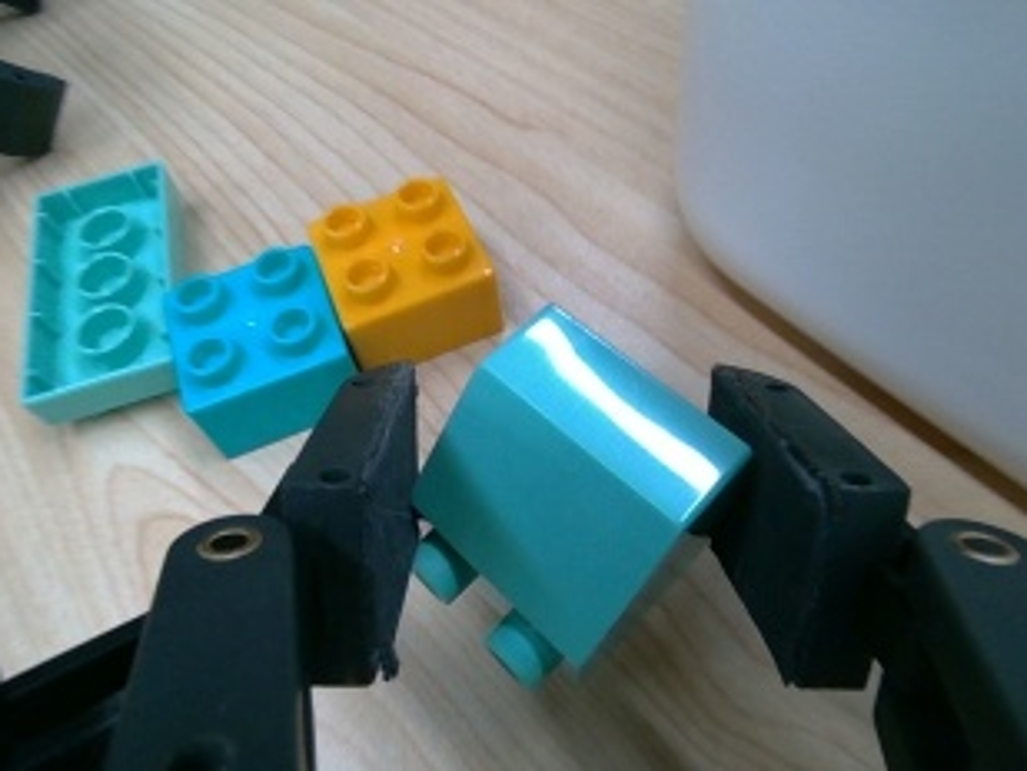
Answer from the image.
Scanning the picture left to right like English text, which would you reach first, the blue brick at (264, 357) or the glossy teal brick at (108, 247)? the glossy teal brick
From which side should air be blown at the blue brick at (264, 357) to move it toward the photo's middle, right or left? left
